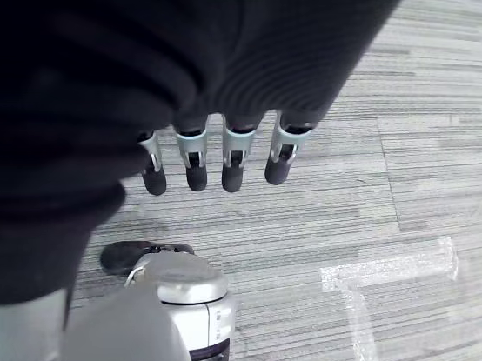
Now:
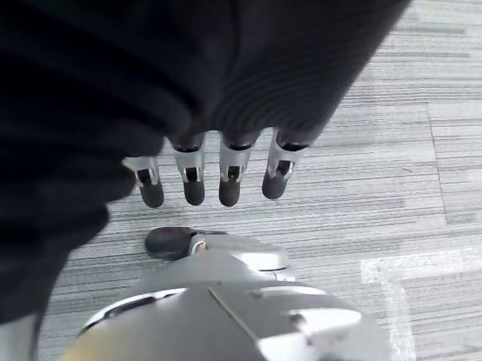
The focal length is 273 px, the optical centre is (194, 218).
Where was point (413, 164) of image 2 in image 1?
[366, 175]
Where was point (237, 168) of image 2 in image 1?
moved
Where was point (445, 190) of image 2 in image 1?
[397, 199]
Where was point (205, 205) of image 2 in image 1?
[166, 217]
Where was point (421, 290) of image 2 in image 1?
[380, 296]
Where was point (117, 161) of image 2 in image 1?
on the gripper
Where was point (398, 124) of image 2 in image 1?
[351, 138]
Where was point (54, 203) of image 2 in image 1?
on the gripper
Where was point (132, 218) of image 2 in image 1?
hidden
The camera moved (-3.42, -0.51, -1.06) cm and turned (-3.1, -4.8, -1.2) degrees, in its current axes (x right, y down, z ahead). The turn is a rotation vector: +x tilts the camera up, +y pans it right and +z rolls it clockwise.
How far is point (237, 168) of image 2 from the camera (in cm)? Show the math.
Same point in image 1: it moved, so can't triangulate
Depth ≈ 16.1 cm
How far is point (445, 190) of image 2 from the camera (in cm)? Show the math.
Same point in image 1: (397, 199)
Lens distortion: small
With the camera's turn undone = (397, 199) rotated by (3.1, 4.8, 1.2) degrees = (437, 187)
Shift in x = 437 - 445 = -8 px, too small to triangulate
Depth ≈ 65.9 cm
